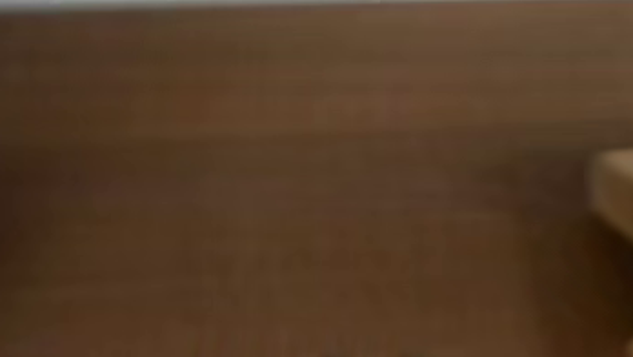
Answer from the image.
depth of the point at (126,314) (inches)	15.9
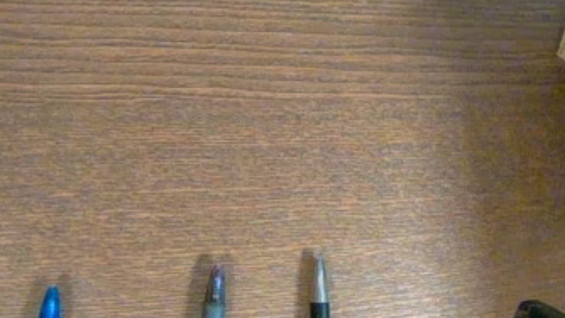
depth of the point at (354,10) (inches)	11.5
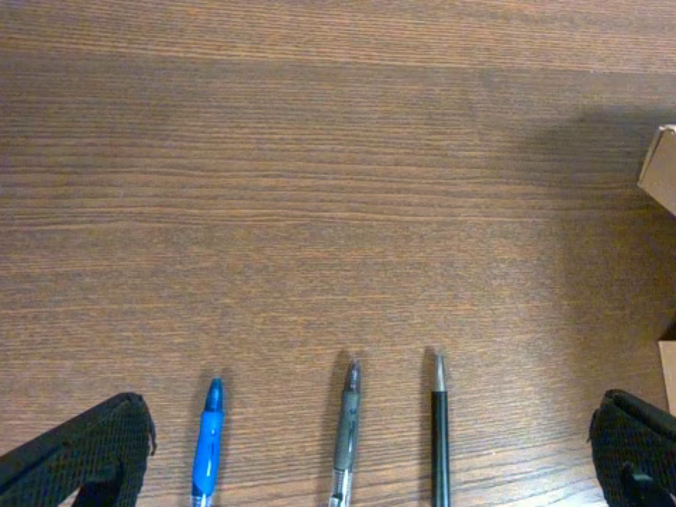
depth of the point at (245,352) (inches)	10.1
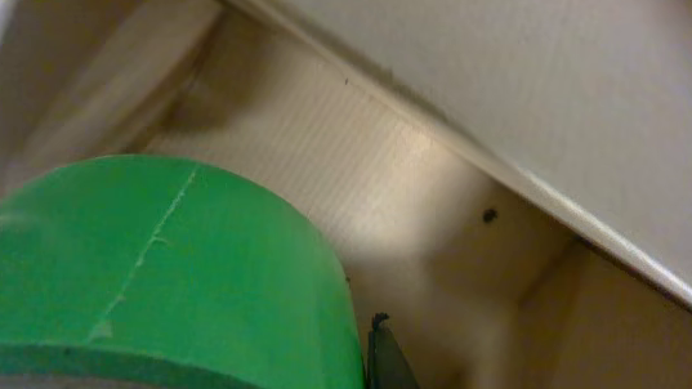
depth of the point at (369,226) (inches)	7.4
